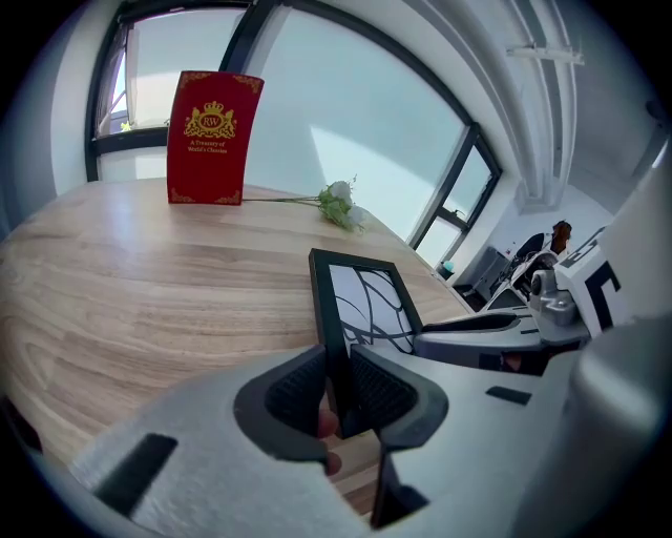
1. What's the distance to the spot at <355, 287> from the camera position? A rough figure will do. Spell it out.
One hundred forty-five millimetres.
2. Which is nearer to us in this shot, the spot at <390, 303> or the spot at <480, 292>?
The spot at <390, 303>.
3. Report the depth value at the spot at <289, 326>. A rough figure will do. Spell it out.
One hundred forty-two millimetres.
